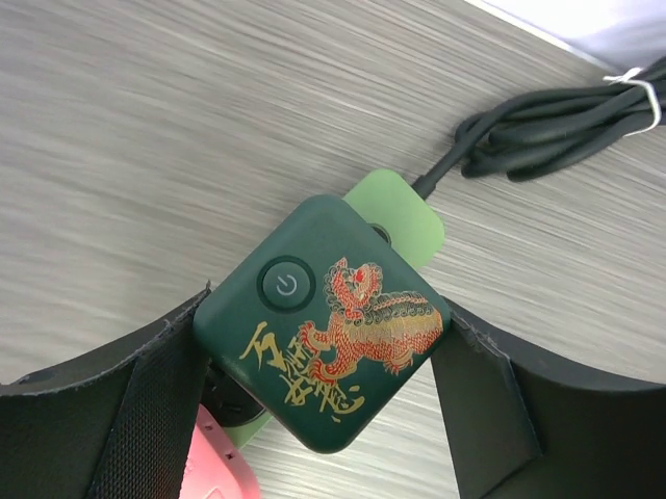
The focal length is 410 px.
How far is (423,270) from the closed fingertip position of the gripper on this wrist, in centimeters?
8.2

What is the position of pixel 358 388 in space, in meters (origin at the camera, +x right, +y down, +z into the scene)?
(0.007, 0.037, 0.111)

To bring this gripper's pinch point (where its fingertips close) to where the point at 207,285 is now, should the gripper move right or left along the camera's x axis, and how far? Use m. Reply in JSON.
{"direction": "left", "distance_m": 0.053}

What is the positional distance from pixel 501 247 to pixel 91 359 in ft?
0.651

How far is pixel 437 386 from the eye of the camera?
132 millimetres

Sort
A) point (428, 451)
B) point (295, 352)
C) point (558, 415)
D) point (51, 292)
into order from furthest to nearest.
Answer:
point (428, 451)
point (51, 292)
point (295, 352)
point (558, 415)

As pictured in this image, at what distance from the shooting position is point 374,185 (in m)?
0.178

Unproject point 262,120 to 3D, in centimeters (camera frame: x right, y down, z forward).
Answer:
(-3.5, -6.5, 20.1)

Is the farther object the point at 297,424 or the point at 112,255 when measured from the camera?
the point at 112,255

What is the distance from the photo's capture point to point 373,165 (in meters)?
0.210

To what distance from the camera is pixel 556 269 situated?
0.746 ft

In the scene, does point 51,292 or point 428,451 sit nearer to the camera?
point 51,292

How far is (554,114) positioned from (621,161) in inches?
3.02

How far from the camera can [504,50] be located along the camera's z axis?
8.79 inches

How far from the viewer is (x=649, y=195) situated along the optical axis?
23.9cm

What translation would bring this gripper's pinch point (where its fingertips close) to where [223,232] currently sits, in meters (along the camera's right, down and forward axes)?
(-0.050, -0.028, 0.047)

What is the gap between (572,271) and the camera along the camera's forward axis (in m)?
0.229

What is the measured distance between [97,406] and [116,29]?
18.8 centimetres

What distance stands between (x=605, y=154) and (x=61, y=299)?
0.970ft

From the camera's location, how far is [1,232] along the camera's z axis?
0.180 meters

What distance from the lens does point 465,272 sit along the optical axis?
0.218 m

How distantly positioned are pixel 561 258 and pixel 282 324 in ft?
0.610

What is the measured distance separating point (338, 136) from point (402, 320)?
0.123 m

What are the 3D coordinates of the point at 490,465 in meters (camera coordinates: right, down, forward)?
(0.035, 0.048, 0.091)

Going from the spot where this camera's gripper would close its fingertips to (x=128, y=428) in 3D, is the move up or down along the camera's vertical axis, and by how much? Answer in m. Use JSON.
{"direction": "down", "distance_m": 0.017}

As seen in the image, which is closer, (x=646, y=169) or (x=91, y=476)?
(x=91, y=476)

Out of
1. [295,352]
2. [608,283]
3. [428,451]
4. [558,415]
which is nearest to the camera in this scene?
[558,415]
